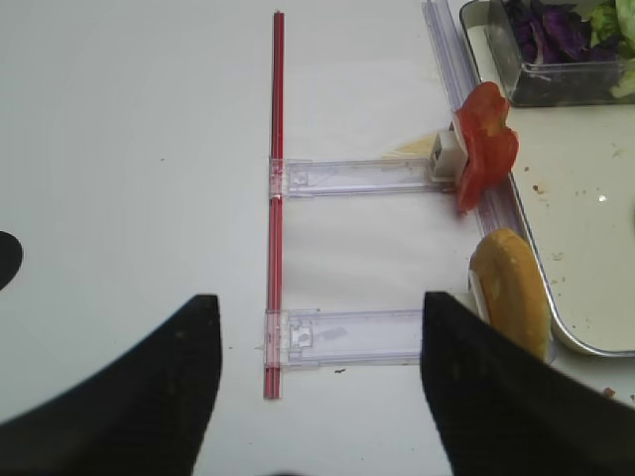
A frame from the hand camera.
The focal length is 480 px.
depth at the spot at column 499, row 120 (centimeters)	37.2
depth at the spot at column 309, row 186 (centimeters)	40.0
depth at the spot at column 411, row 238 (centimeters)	37.3
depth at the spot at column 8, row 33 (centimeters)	51.7
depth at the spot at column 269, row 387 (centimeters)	31.5
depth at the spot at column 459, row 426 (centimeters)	9.6
